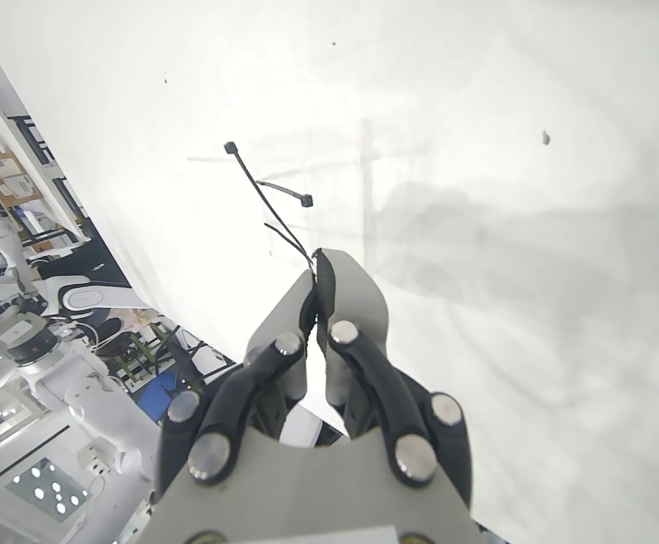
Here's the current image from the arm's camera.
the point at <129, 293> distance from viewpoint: 167.1 cm.
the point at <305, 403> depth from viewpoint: 32.9 cm.
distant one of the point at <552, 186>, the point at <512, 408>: The point at <512, 408>.
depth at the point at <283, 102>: 14.6 cm.
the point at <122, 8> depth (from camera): 18.5 cm.
